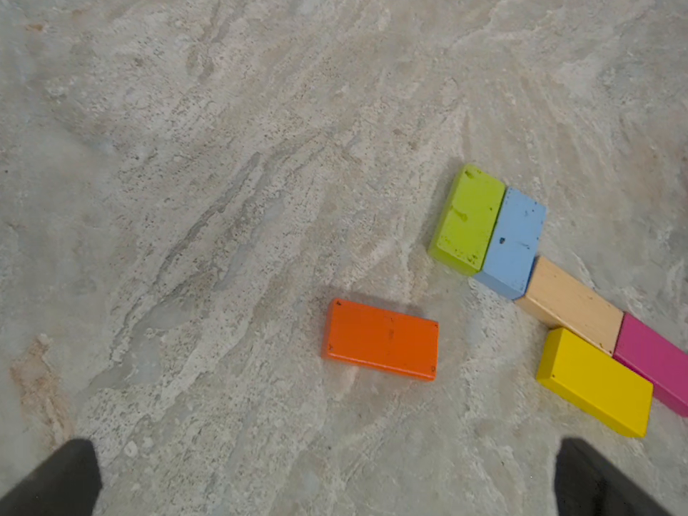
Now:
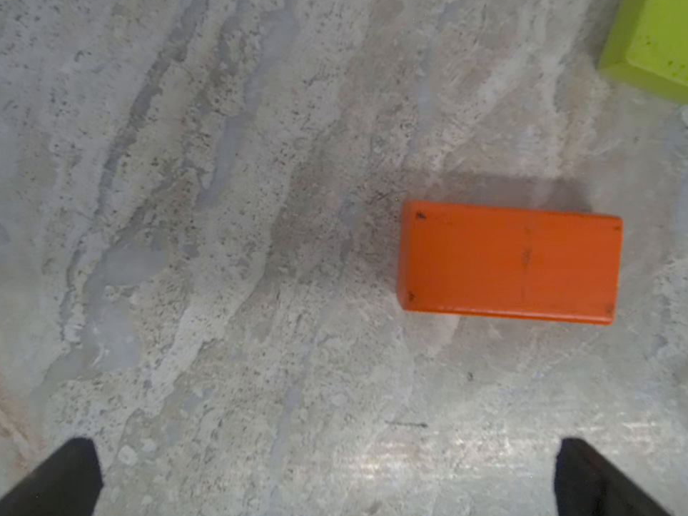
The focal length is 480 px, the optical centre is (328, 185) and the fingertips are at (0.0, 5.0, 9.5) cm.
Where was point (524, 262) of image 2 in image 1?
[390, 336]
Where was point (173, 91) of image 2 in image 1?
[214, 226]
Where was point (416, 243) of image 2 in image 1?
[334, 317]
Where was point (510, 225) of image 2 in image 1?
[382, 316]
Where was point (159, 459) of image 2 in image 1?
[152, 454]
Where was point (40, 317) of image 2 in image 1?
[99, 342]
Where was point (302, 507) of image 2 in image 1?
[244, 503]
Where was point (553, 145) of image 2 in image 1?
[406, 287]
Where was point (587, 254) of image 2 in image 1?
[421, 337]
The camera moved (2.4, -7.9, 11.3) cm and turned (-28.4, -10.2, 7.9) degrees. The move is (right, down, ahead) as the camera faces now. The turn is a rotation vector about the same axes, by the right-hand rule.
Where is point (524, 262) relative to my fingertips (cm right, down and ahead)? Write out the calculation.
Same point in image 1: (390, 336)
Lens distortion: small
Without the rotation = (390, 336) rotated by (28.4, 10.2, -7.9) degrees = (483, 77)
Parallax in y = 77 − 262 = -185 px
Pixels from centre = 77 − 185 = -108 px
Depth = (focal length × move down − pixels from centre × move ahead) ÷ parallax = (480 × (-7.9) − (-108) × 11.3) ÷ (-185) = (-3792 − (-1220.4)) ÷ (-185) = -2571.6 ÷ (-185) = 13.9 cm
Right of the camera = (x − centre x) × depth ÷ focal length = (524 − 328) × 13.9 ÷ 480 = 5.7 cm
Down from the camera = (y − centre y) × depth ÷ focal length = (262 − 185) × 13.9 ÷ 480 = 2.2 cm
From the fingertips = (right, down, depth) − fingertips = (5.7, 2.2, 13.9) − (0.0, 5.0, 9.5) = (5.7, -2.8, 4.4) cm
Would the fingertips close on that exact spot? no
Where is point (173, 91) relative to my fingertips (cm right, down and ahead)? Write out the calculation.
Same point in image 1: (214, 226)
Lens distortion: small
Without the rotation = (214, 226) rotated by (28.4, 10.2, -7.9) degrees = (287, -11)
Parallax in x = 287 − 173 = 114 px
Pixels from centre = 287 − 328 = -41 px
Depth = (focal length × move right − pixels from centre × move ahead) ÷ parallax = (480 × 2.4 − (-41) × 11.3) ÷ 114 = (1152 − (-463.3)) ÷ 114 = 1615.3 ÷ 114 = 14.2 cm
Right of the camera ≈ -4.6 cm
Down from the camera ≈ -2.6 cm
From the fingertips = (right, down, depth) − fingertips = (-4.6, -2.6, 14.2) − (0.0, 5.0, 9.5) = (-4.6, -7.6, 4.7) cm
Would the fingertips close on that exact spot? no
